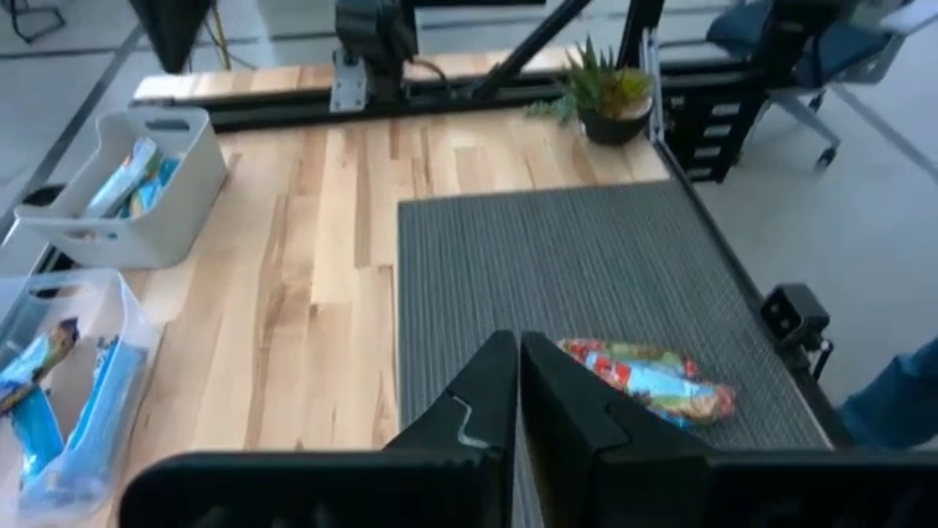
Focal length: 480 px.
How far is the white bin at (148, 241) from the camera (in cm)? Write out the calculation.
True size ≈ 22.0 cm
Edge pixels: (75, 260), (207, 114)
Size in the image = √((207 − 75)² + (260 − 114)²) = 197 px
Distance from the camera = focal length × true size ÷ size in the image = 480 × 22.0 ÷ 197 = 53.6 cm
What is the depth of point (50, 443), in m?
0.375
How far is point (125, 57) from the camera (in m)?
2.510
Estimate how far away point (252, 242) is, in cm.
54.9
